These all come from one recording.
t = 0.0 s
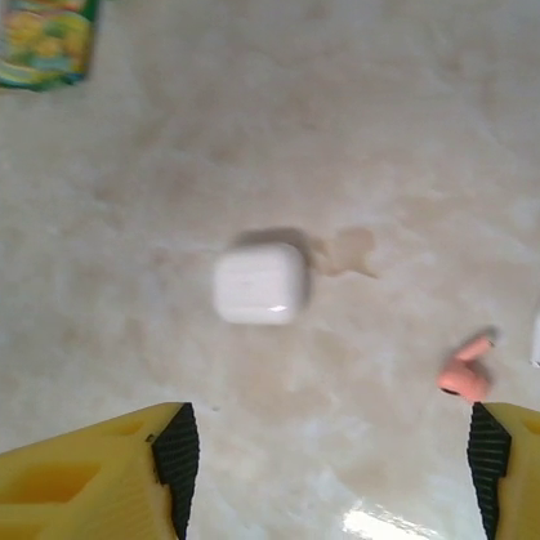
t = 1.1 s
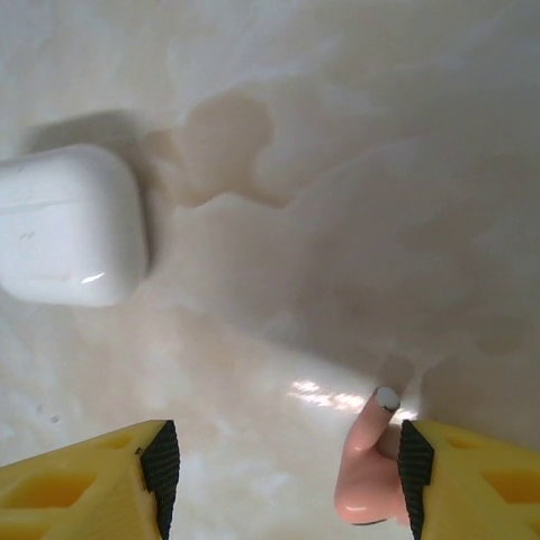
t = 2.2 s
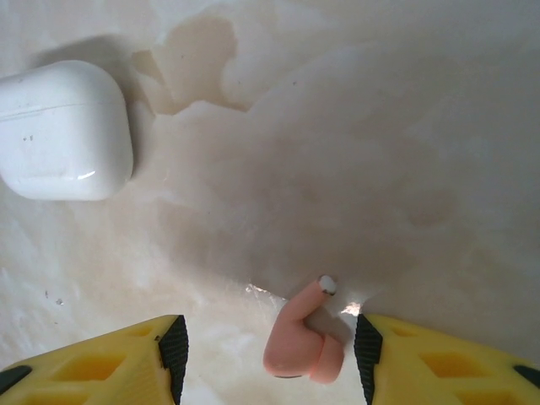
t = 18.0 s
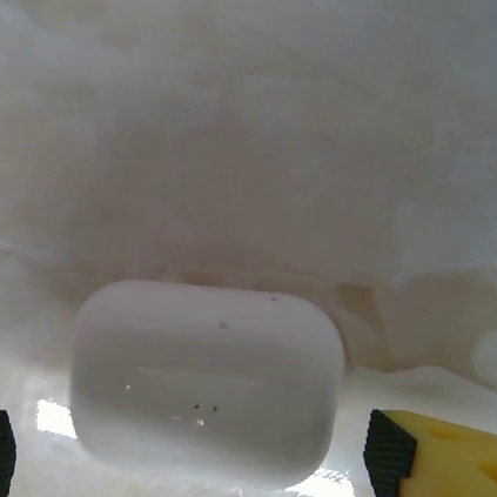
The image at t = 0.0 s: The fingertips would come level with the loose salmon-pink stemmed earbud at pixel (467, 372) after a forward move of 10.4 centimetres.
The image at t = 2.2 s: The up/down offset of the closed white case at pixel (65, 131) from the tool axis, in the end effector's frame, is 4.9 centimetres up.
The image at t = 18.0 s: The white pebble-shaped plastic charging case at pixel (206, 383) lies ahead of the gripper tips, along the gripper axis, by 0.6 centimetres.
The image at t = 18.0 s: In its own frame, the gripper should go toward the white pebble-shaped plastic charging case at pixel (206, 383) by 0.3 centimetres right and 0.8 centimetres up.
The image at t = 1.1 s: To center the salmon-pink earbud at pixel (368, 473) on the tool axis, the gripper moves 1.9 centimetres right and 1.5 centimetres down.
